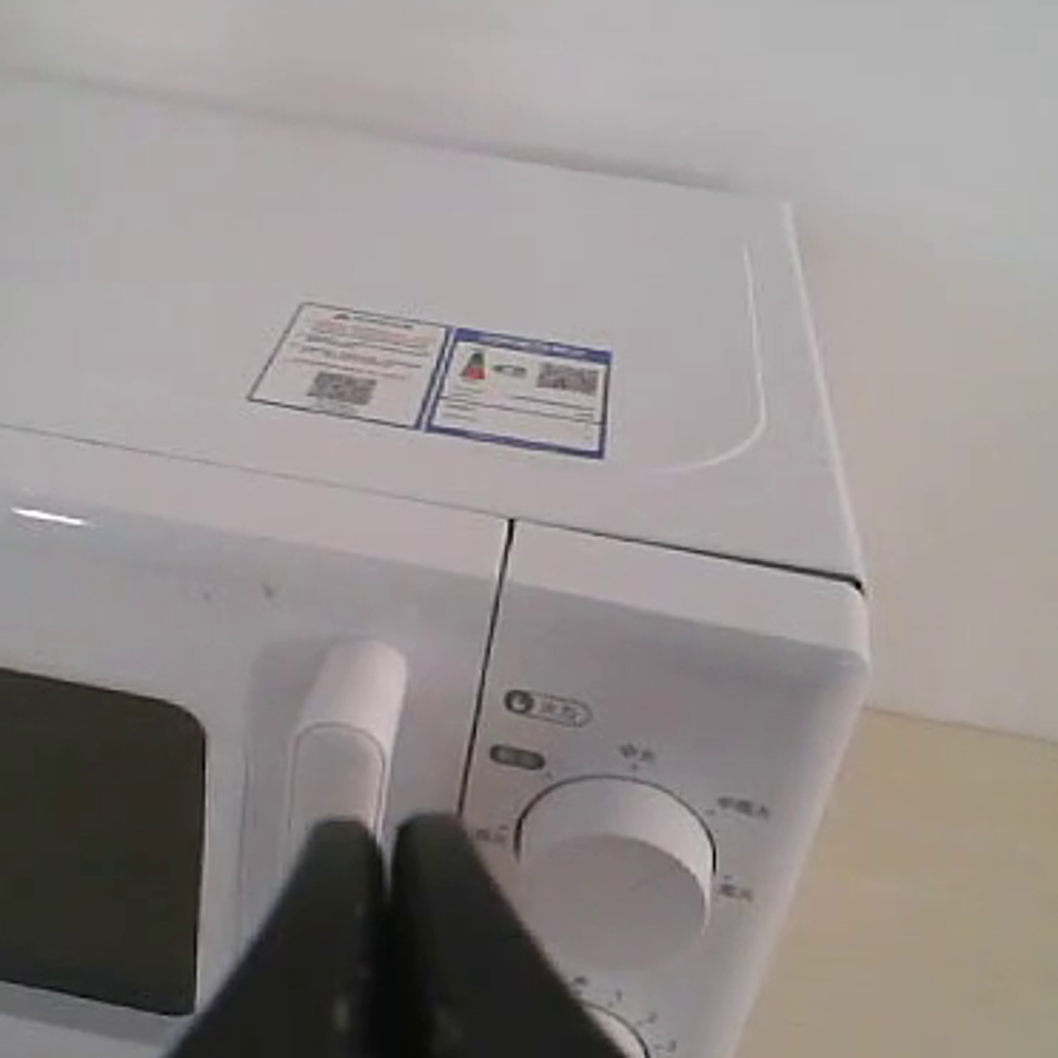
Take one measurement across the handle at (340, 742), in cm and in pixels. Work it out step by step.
True span ≈ 2.1 cm
Edges: (295, 735), (393, 751)
Span in the image = √((393 - 295)² + (751 - 735)²) = 99 px
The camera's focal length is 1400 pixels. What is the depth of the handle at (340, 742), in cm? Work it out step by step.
Depth = focal length × true span / span in the image = 1400 × 2.1 / 99 = 29.7 cm
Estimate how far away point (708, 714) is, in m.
0.304
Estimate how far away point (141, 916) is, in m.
0.382
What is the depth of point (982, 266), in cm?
56.2
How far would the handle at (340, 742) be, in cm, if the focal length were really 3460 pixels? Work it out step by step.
Depth = focal length × true span / span in the image = 3460 × 2.1 / 99 = 73.4 cm
